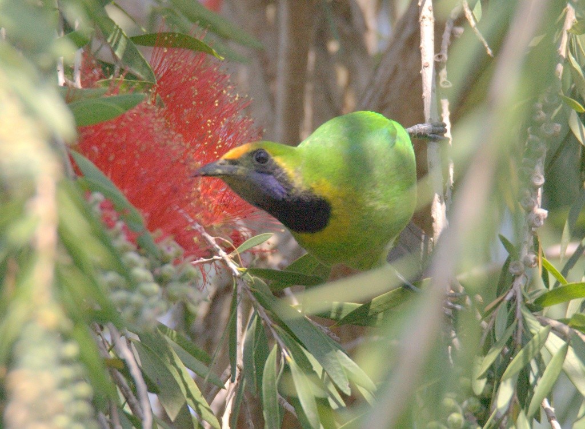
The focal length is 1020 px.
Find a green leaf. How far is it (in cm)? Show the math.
Position in the image: (308, 338)
Edge pixels: (253, 289), (350, 392)
Size in pixels = sqrt((350 - 253)**2 + (392 - 289)**2) = 141 px
Actual size ~ 6.2 cm
Distance = focal length * actual size / size in pixels = 1020 * 6.2 / 141 = 44.9 cm
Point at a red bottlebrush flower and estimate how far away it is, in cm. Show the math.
Position in the image: (176, 147)
Edge pixels: (179, 49), (187, 255)
Size in pixels = sqrt((187 - 179)**2 + (255 - 49)**2) = 206 px
Actual size ~ 9.4 cm
Distance = focal length * actual size / size in pixels = 1020 * 9.4 / 206 = 46.5 cm
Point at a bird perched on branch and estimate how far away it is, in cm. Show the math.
Position in the image: (333, 185)
Edge pixels: (194, 174), (415, 187)
Size in pixels = sqrt((415 - 194)**2 + (187 - 174)**2) = 221 px
Actual size ~ 11.1 cm
Distance = focal length * actual size / size in pixels = 1020 * 11.1 / 221 = 51.2 cm
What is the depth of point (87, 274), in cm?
32.6
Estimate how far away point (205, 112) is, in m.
0.485
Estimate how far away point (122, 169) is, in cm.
40.6
